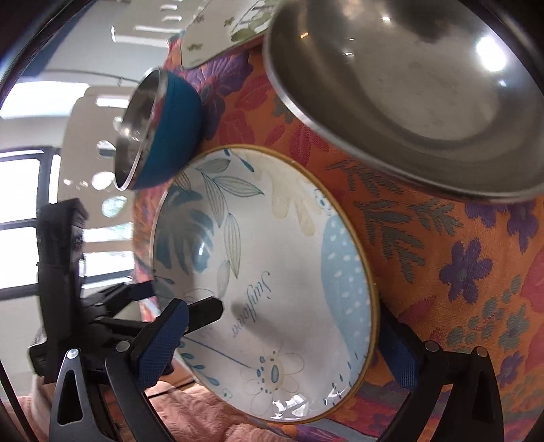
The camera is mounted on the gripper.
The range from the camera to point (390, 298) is 9.4 cm.
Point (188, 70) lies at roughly 18.0 cm from the camera.
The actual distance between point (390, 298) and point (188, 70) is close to 30.7 cm.
